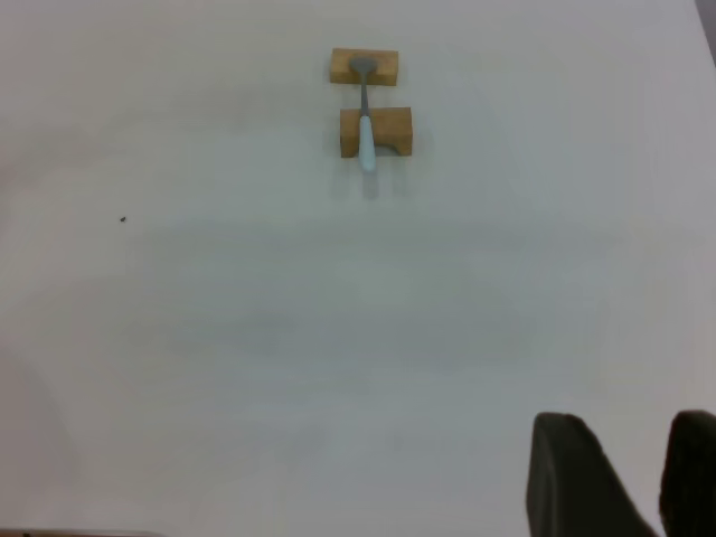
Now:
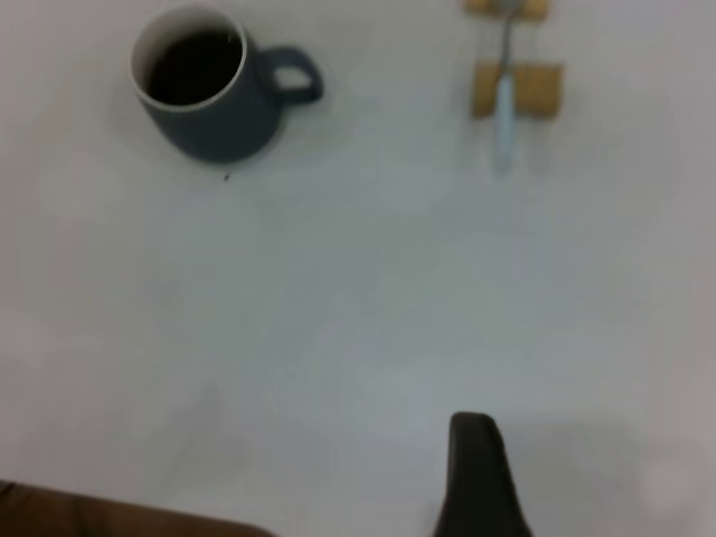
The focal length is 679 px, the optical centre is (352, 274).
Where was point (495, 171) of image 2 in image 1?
[365, 194]
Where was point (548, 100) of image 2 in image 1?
[402, 134]
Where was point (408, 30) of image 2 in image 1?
[283, 95]
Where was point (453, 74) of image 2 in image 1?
[323, 124]
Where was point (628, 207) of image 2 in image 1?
[477, 214]
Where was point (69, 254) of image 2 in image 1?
out of view
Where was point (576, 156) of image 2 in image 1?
[431, 179]
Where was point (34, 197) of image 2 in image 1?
out of view
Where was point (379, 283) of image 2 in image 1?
[270, 290]
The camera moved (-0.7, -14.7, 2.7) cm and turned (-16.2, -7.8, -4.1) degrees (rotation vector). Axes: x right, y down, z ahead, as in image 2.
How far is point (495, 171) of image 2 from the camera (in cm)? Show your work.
Same point in image 1: (365, 194)
Lens distortion: small
With the camera's turn undone = (365, 194) rotated by (16.2, 7.8, 4.1) degrees = (477, -11)
Parallax in y = -11 − 171 = -182 px
Pixels from centre = -11 − 274 = -285 px
Depth = (focal length × move down − pixels from centre × move ahead) ÷ parallax = (679 × (-14.7) − (-285) × 2.7) ÷ (-182) = (-9981.3 − (-769.5)) ÷ (-182) = -9211.8 ÷ (-182) = 50.6 cm
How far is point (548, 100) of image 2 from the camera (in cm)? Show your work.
Same point in image 1: (402, 134)
Lens distortion: small
With the camera's turn undone = (402, 134) rotated by (16.2, 7.8, 4.1) degrees = (527, -82)
Parallax in y = -82 − 100 = -182 px
Pixels from centre = -82 − 274 = -356 px
Depth = (focal length × move down − pixels from centre × move ahead) ÷ parallax = (679 × (-14.7) − (-356) × 2.7) ÷ (-182) = (-9981.3 − (-961.2)) ÷ (-182) = -9020.1 ÷ (-182) = 49.6 cm
